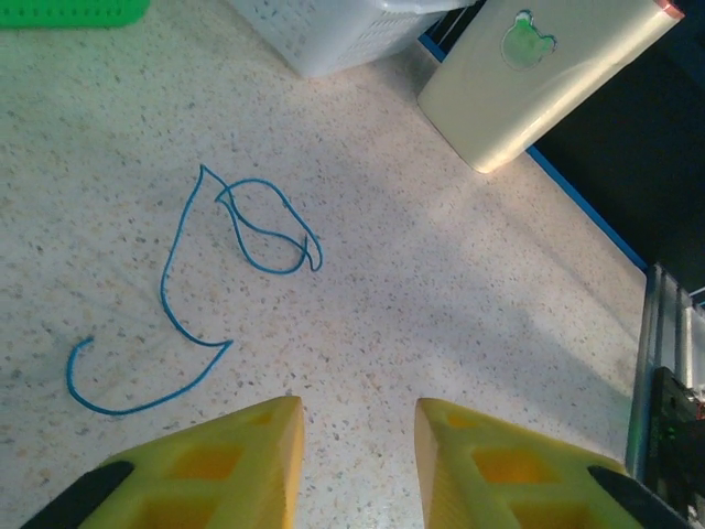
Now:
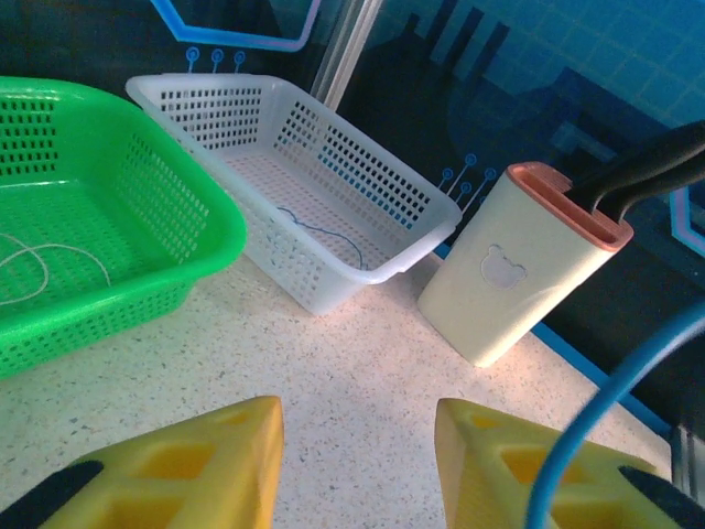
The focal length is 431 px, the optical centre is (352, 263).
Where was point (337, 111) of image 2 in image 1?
out of view
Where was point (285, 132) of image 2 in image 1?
out of view
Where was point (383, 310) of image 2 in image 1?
[381, 95]
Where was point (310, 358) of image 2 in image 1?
[296, 117]
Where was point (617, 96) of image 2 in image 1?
out of view
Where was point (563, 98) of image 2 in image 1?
out of view
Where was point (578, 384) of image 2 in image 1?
[571, 210]
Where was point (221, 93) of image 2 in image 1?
out of view
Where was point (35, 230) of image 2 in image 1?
out of view
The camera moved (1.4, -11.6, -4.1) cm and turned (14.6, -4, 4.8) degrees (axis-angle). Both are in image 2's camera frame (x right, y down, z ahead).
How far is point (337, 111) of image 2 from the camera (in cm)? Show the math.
Same point in image 1: out of view, so can't triangulate
Depth by eye ≈ 75.4 cm
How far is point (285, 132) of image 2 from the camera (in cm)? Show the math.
Same point in image 1: out of view, so can't triangulate
Depth by eye ≈ 64.3 cm
